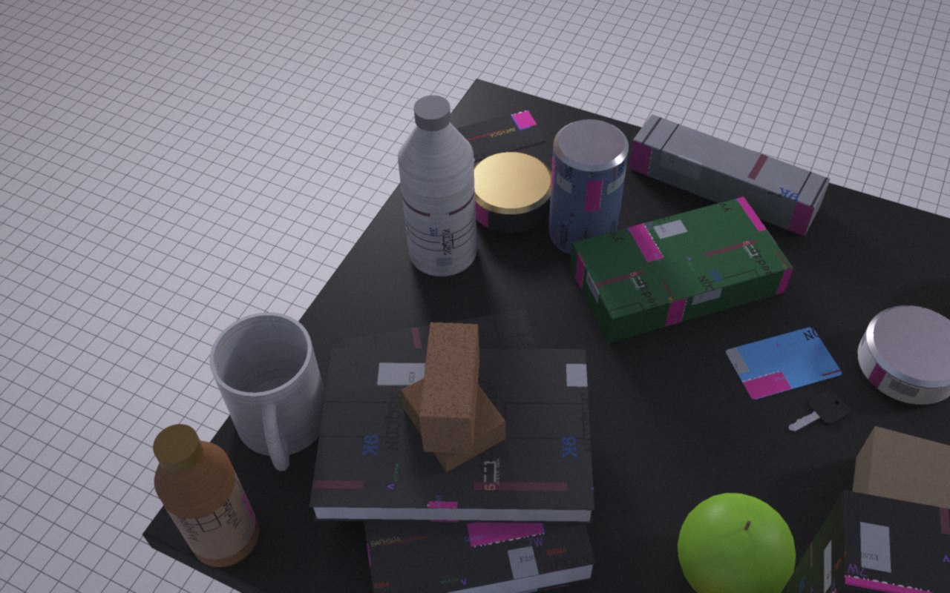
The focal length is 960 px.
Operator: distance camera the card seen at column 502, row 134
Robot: 1033 mm
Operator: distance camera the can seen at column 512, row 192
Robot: 932 mm
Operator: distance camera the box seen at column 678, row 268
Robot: 866 mm
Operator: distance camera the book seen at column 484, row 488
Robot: 716 mm
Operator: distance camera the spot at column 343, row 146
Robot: 2104 mm
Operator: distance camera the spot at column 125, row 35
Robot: 2365 mm
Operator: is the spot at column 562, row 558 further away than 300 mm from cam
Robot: yes
